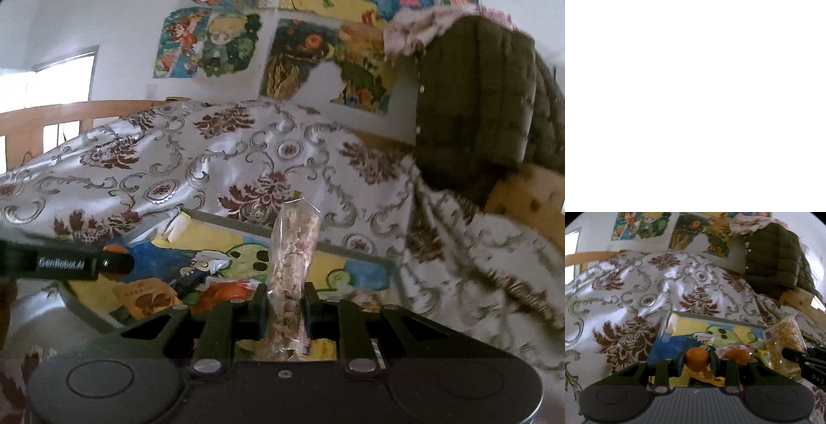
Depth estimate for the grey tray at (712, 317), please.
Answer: 374 millimeters
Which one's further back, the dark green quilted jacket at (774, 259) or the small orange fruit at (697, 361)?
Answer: the dark green quilted jacket
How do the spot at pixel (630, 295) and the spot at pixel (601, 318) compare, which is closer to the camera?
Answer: the spot at pixel (601, 318)
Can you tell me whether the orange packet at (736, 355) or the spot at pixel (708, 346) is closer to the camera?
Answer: the orange packet at (736, 355)
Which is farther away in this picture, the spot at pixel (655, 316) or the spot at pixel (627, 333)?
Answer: the spot at pixel (655, 316)
